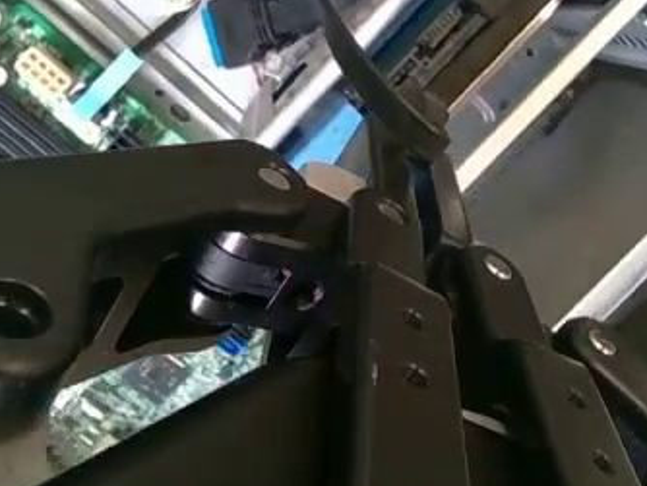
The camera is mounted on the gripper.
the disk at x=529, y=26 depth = 17.2 cm.
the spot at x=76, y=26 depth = 30.5 cm.
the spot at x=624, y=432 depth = 10.6 cm.
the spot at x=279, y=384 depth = 8.4 cm.
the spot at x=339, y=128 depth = 17.1 cm.
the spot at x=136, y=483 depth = 6.6 cm.
